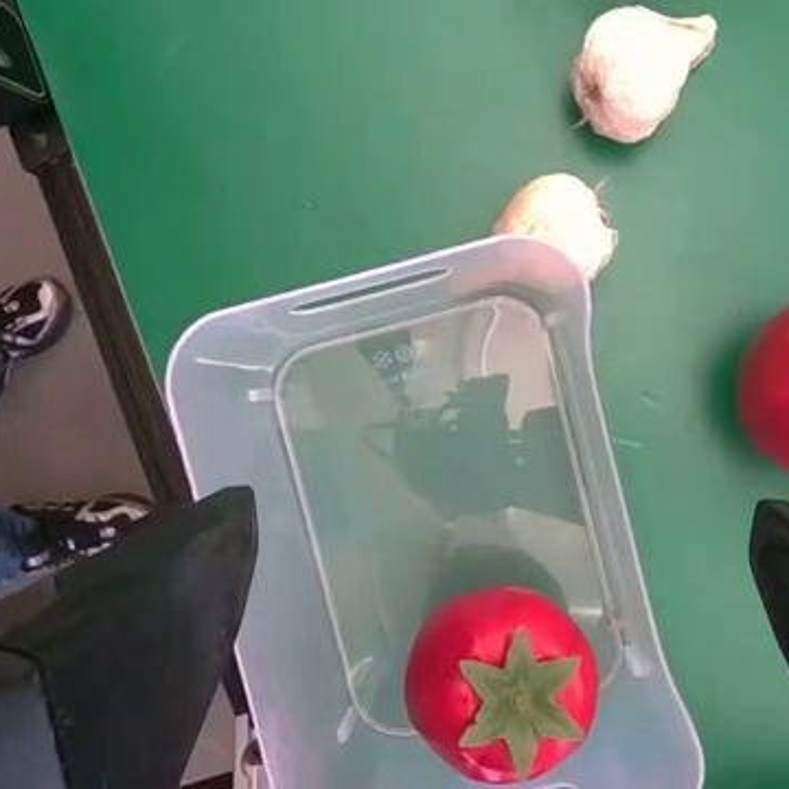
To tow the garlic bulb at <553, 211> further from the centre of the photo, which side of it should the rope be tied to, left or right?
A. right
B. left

A

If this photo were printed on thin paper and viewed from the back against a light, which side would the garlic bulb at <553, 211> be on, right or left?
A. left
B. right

A

